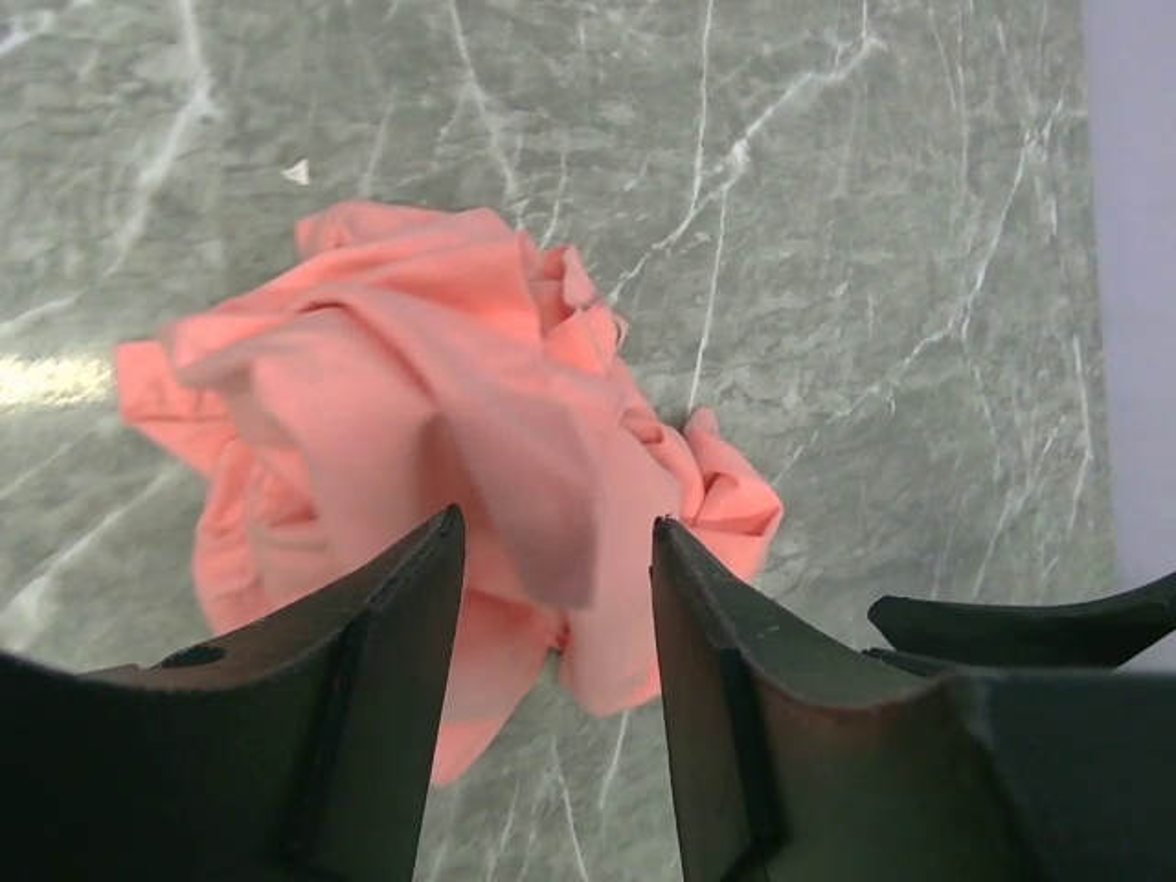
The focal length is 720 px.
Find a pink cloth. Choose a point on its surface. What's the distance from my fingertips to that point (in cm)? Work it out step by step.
Where the fingertips would meet: at (556, 531), depth ≈ 14.9 cm
Pink cloth: at (430, 366), depth ≈ 19.1 cm
Forward = object depth − fingertip depth = 19.1 − 14.9 = 4.2 cm
Right of the fingertips ≈ -3.5 cm
Down from the fingertips ≈ -3.9 cm
Distance = √(forward² + right² + down²) = √(4.2² + (-3.5)² + (-3.9)²) = 6.7 cm
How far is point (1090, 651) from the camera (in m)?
0.281
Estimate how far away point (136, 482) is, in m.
0.263
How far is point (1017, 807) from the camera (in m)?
0.030
